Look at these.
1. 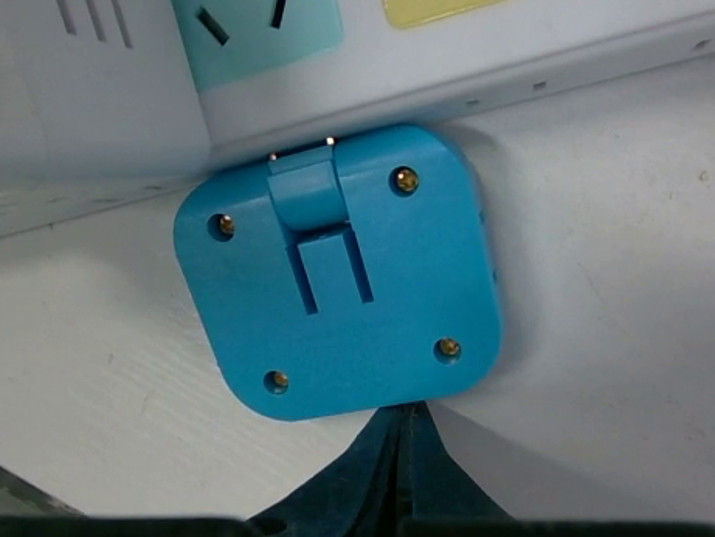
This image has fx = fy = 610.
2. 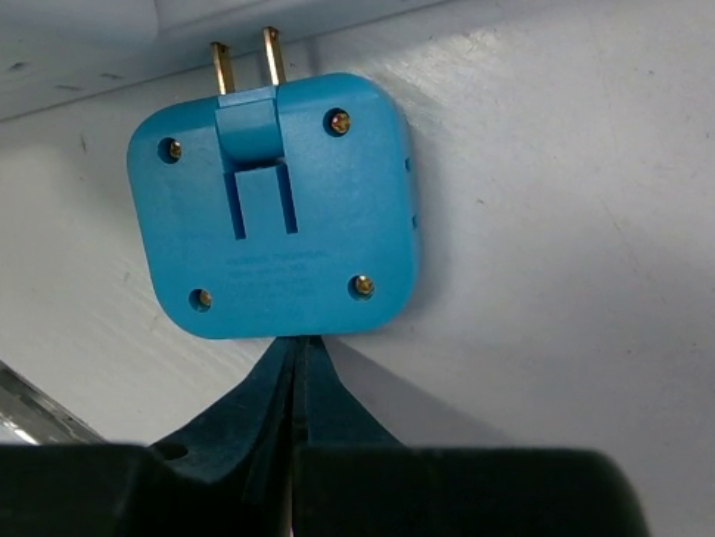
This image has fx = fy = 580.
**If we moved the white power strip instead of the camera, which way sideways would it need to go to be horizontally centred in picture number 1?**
right

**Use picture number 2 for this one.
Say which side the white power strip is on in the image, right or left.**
left

